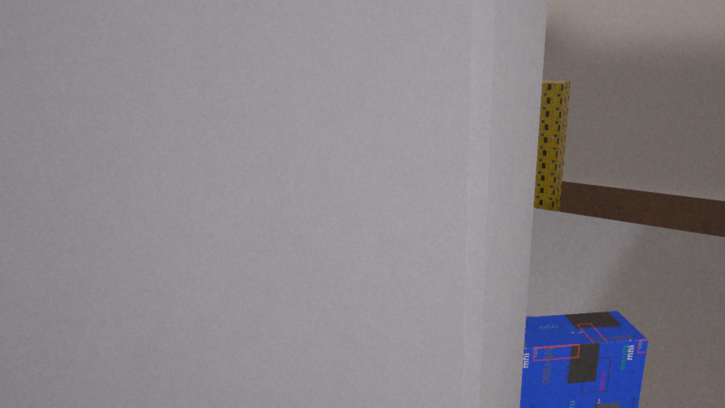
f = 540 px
The image puts the surface at column 534, row 397 at a depth of 57.1 centimetres.
Comparing the surface at column 648, row 337 with the surface at column 566, row 393, the object at greater depth is the surface at column 648, row 337.
From the camera's viewpoint, the closer of the surface at column 508, row 43 and the surface at column 644, row 401 is the surface at column 508, row 43.
The range from the camera to the surface at column 479, row 402 is 28.4 centimetres.
The distance of the surface at column 648, row 337 from the surface at column 644, row 401 is about 18.6 centimetres.
The distance from the camera to the surface at column 169, row 251 is 33.9 centimetres.
The surface at column 508, row 43 and the surface at column 566, row 393 sit about 44.5 centimetres from each other.
